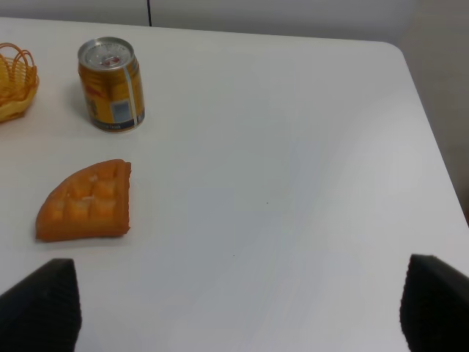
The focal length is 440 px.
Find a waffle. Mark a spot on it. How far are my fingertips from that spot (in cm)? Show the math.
Where the fingertips would meet: at (249, 292), depth: about 12.0 cm
Waffle: at (91, 204), depth: about 42.2 cm
Ahead = object depth - fingertip depth = 42.2 - 12.0 = 30.2 cm
Right of the fingertips: about -13.8 cm
Down from the fingertips: about -0.6 cm
Total distance = sqrt(ahead^2 + right^2 + down^2) = sqrt(30.2^2 + (-13.8)^2 + (-0.6)^2) = 33.2 cm
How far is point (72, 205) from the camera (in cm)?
41.9
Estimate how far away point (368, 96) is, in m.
0.59
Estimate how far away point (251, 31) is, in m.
0.70
